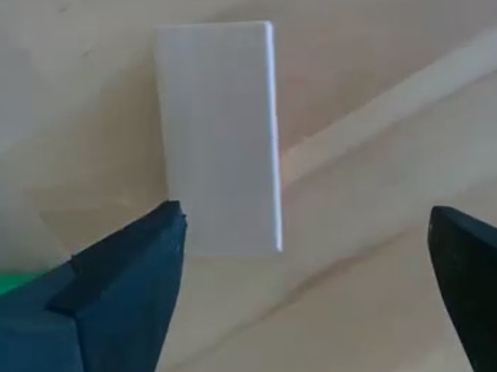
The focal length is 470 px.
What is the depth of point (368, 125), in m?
0.153
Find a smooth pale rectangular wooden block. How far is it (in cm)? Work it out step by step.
Position in the image: (214, 56)
Edges: (213, 23), (223, 253)
Size in the image = sqrt((223 - 213)^2 + (253 - 23)^2) = 230 px
True size ≈ 6.1 cm
Distance from the camera = focal length * true size / size in the image = 470 * 6.1 / 230 = 12.5 cm
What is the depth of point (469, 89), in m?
0.153
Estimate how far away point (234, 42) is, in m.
0.118
